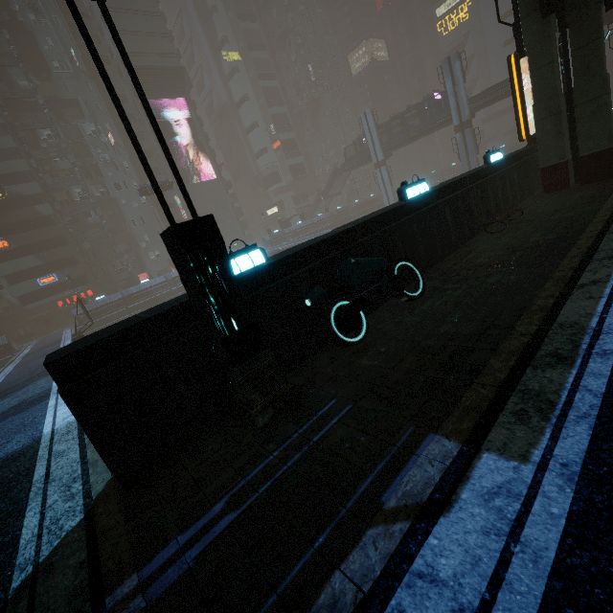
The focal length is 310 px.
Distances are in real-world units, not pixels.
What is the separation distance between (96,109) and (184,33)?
49.3 meters

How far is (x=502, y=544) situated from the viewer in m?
2.14

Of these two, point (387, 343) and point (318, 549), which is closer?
point (318, 549)

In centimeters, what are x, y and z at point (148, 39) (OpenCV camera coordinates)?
(-2540, -4300, 4941)

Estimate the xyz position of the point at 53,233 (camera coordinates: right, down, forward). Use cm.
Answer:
(-3565, -1031, 4312)

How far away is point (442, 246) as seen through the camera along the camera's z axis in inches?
356

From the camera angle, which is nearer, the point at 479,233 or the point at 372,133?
the point at 479,233

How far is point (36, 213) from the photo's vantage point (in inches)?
1656

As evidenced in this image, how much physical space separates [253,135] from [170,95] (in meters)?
24.9

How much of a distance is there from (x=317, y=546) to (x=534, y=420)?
7.70ft

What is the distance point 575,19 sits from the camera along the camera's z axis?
1048 cm

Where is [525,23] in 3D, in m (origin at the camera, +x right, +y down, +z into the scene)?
(8.08, -10.45, 11.32)

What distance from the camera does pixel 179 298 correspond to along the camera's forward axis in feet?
17.4

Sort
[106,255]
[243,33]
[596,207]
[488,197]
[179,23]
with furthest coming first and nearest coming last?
[179,23] > [243,33] > [106,255] > [488,197] > [596,207]

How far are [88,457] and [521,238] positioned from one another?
1115cm

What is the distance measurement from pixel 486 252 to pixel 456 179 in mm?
3068

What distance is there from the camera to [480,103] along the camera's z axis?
4025 centimetres

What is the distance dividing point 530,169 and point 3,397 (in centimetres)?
2486

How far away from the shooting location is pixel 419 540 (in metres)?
2.37

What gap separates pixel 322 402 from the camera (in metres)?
4.48

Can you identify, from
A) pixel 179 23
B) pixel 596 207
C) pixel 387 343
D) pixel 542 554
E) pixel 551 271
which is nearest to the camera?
pixel 542 554

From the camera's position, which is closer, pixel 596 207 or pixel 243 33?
pixel 596 207

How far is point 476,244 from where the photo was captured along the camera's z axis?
948 centimetres
